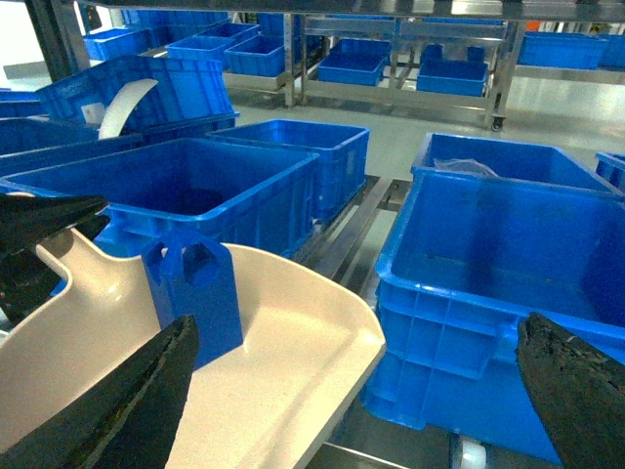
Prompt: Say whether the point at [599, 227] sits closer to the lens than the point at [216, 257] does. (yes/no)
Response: no

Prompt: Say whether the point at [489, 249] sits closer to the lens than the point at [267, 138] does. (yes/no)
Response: yes

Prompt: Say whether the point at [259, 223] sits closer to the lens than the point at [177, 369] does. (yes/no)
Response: no

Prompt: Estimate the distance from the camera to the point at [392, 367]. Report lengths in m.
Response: 0.378 m

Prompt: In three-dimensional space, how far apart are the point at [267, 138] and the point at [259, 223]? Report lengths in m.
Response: 0.635 m

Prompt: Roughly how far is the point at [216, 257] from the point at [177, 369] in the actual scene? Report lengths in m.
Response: 0.167 m

